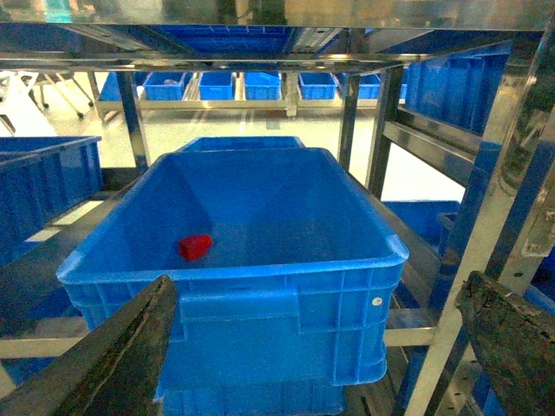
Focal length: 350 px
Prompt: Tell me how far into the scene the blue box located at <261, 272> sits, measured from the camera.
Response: 11.9 inches

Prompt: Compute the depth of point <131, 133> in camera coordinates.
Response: 41.2 inches

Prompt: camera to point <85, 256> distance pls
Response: 13.3 inches

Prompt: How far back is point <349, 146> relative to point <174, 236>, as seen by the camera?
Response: 17.8 inches

